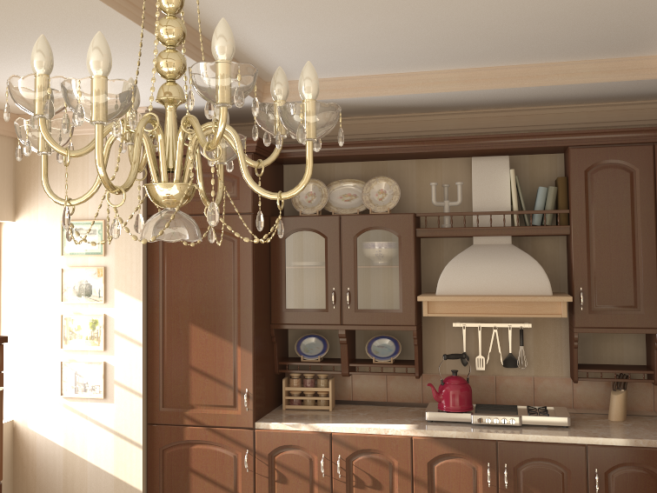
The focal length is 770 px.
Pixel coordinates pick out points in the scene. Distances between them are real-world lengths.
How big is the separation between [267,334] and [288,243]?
511mm

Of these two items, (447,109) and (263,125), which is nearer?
(263,125)

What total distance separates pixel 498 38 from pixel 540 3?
0.46 m

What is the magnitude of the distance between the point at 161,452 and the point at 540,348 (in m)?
2.13

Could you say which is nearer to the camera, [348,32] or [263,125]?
[263,125]

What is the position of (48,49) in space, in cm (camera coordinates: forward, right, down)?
(113, -42, -29)

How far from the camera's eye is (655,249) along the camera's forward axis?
3.88 metres

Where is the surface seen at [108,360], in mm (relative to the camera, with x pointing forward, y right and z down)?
(4148, -1189, 614)

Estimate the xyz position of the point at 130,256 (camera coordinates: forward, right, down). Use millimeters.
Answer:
(4130, -1067, 56)

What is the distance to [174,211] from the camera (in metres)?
1.22

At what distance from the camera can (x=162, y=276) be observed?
4132mm

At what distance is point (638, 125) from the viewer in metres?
4.18

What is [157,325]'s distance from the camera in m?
4.13

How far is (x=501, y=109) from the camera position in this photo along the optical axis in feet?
14.1

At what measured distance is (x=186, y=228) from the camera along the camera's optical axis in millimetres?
1208

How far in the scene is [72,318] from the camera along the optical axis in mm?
4195

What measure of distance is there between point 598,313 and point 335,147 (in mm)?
1606

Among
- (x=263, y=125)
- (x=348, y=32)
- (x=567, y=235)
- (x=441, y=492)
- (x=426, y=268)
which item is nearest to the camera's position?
(x=263, y=125)

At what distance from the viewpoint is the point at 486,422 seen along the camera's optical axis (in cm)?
388

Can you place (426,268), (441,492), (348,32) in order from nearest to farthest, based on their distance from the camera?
1. (348,32)
2. (441,492)
3. (426,268)

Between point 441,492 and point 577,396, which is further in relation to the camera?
point 577,396

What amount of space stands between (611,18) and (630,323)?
5.25 feet

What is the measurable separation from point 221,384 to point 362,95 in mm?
1673
